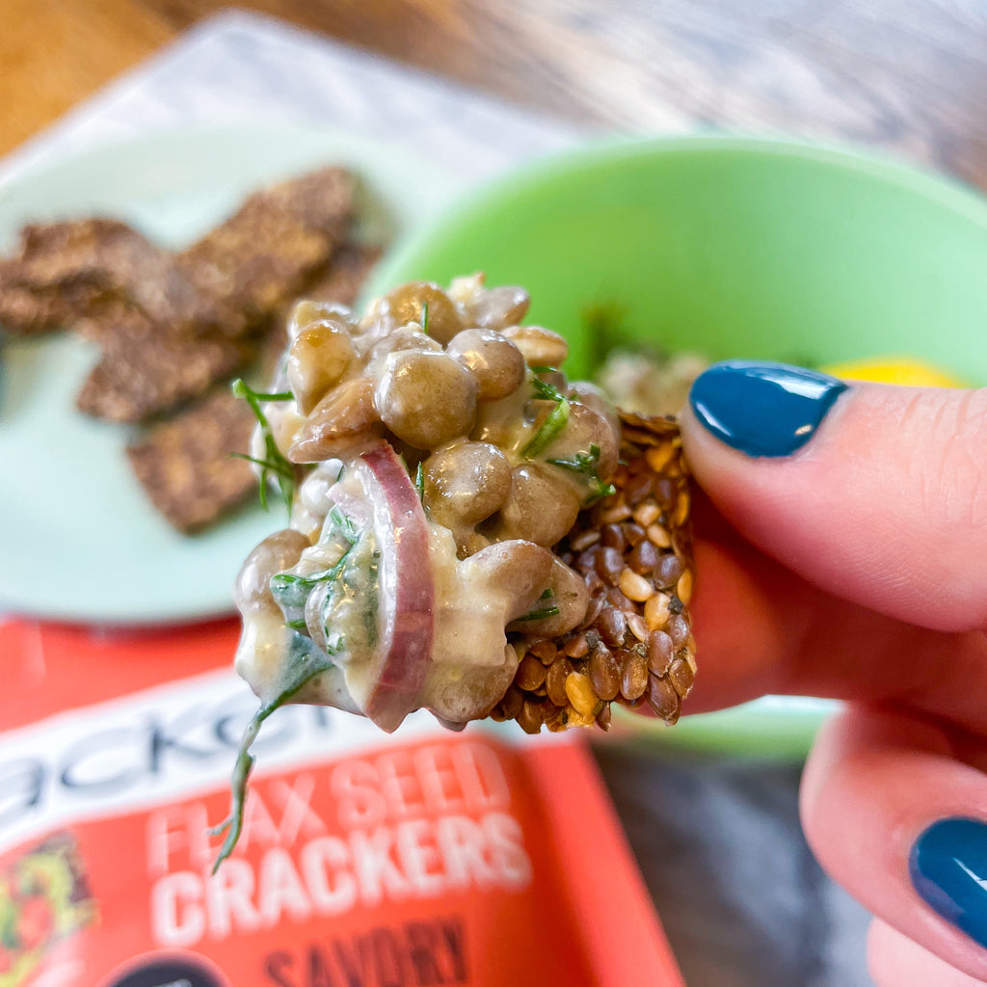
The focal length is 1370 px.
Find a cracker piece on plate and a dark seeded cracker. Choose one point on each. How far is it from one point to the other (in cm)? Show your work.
Cracker piece on plate: pixel (271, 247), depth ~ 27.3 cm
Dark seeded cracker: pixel (198, 462), depth ~ 24.9 cm
Gap in the image plane ~ 4.5 cm
Depth gap = 27.3 - 24.9 = 2.4 cm
Total distance = sqrt(gap in the image plane**2 + depth gap**2) = sqrt(4.5**2 + 2.4**2) = 5.1 cm
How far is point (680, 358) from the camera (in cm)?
24.5
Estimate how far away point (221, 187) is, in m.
0.299
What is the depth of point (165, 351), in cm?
26.5
